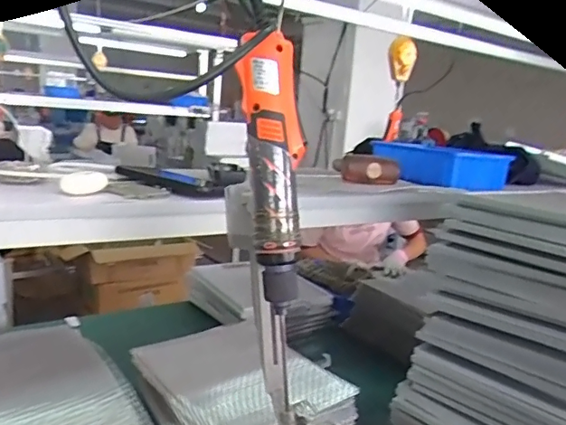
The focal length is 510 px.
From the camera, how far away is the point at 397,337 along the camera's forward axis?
3.767 feet

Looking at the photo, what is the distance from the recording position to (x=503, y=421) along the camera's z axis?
681 mm

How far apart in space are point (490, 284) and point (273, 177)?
0.422 metres

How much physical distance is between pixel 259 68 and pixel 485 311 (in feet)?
1.589

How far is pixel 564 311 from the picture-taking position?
61.1 centimetres

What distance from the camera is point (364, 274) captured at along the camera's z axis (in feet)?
5.022

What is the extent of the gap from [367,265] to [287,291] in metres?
1.696

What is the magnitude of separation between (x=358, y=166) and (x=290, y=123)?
0.508 metres

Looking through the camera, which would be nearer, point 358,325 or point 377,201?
point 377,201

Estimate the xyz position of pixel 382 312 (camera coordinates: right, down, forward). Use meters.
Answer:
(0.237, 0.237, 1.217)

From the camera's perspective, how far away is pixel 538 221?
61.4 centimetres

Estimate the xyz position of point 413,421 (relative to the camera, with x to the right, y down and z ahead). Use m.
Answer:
(0.199, 0.319, 0.783)

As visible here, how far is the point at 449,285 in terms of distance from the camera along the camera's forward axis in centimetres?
73.4

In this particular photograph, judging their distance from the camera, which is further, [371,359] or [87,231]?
[371,359]

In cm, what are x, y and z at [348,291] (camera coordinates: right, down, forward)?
(19.2, 23.2, 150.8)

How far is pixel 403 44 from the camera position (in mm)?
1494

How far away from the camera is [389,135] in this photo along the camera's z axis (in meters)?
1.507

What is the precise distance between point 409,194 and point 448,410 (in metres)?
0.349

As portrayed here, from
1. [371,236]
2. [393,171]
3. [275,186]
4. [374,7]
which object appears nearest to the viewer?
[275,186]

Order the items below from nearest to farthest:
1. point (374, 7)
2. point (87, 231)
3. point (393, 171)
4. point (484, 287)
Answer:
point (87, 231), point (484, 287), point (393, 171), point (374, 7)

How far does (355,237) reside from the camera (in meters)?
2.015

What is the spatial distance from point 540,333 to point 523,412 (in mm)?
111

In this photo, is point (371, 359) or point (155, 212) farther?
point (371, 359)
